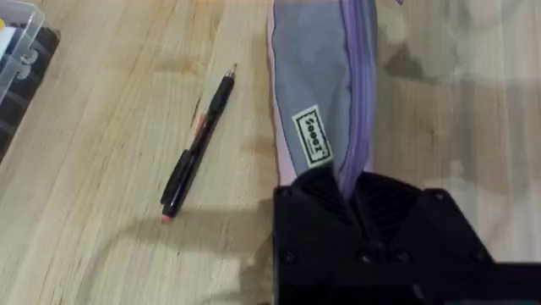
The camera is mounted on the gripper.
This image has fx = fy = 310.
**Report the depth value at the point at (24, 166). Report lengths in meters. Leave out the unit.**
0.24

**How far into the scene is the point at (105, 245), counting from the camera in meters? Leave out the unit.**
0.23

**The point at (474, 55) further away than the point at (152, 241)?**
Yep

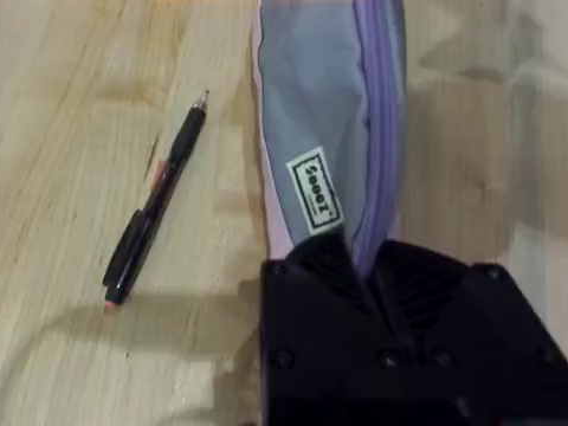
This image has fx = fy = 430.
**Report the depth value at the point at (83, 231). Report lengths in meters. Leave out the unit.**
0.24

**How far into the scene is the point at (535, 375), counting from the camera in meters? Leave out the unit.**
0.10

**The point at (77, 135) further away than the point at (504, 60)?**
Nope

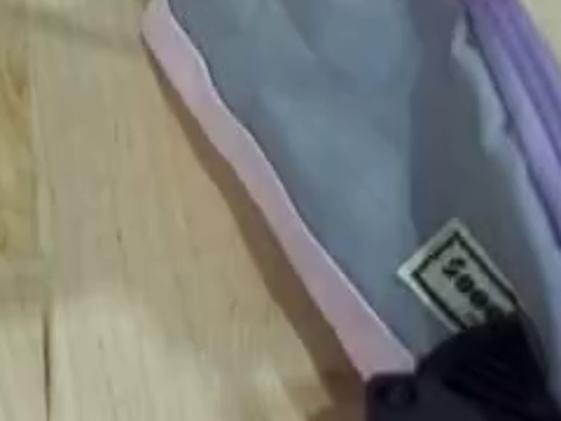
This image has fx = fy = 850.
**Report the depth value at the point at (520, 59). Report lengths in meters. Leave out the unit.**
0.19

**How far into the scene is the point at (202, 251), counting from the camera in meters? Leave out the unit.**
0.27

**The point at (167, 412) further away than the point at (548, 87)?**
Yep

